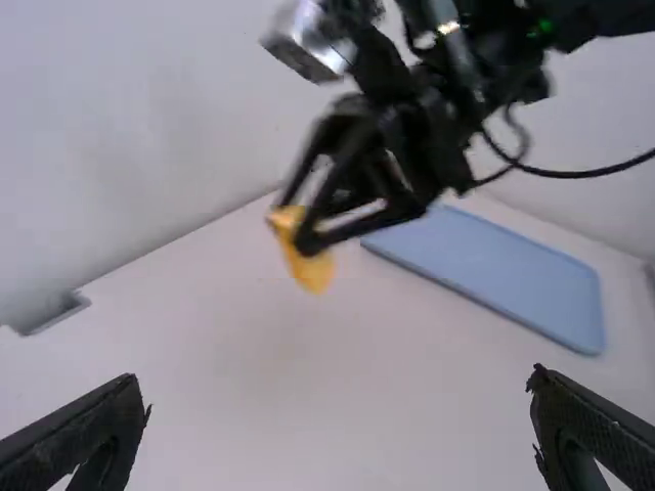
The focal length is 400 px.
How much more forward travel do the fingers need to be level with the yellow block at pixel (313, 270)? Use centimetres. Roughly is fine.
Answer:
I'd say 15 centimetres.
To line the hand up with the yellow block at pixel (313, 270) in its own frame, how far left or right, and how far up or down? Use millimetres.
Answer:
The gripper should go 14 millimetres to the left and 48 millimetres down.
